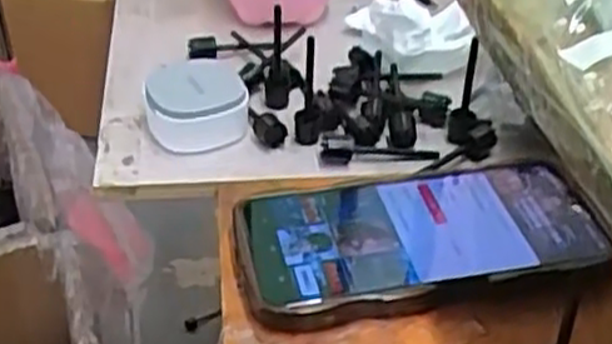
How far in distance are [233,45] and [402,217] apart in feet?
0.639

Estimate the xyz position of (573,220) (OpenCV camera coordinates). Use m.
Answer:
(0.122, 0.022, 0.406)

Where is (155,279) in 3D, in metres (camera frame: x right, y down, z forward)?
(-0.231, 0.165, 1.347)

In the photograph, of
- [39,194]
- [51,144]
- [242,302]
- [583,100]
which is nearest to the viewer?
[583,100]

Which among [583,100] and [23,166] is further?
[23,166]

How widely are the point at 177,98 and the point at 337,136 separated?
3.49 inches

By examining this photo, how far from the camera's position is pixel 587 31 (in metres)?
0.290

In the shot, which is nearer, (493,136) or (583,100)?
(583,100)

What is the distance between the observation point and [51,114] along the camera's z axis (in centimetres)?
106.1

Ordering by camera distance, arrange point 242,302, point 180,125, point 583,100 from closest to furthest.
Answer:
point 583,100
point 242,302
point 180,125

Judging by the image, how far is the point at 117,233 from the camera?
3.594 ft

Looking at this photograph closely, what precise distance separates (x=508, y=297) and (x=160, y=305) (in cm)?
97.2

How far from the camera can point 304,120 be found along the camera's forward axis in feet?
1.538

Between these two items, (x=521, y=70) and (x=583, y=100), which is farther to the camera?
(x=521, y=70)

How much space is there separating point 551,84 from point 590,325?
13.6cm

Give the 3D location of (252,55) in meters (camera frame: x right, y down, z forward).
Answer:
(-0.033, -0.071, 0.535)

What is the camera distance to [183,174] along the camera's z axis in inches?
17.86

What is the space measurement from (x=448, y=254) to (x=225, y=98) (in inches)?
5.99

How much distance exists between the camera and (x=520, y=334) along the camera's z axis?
37.2 centimetres

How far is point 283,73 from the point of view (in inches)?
20.13

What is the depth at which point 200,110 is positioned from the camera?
463 millimetres

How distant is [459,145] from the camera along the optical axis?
1.546 ft
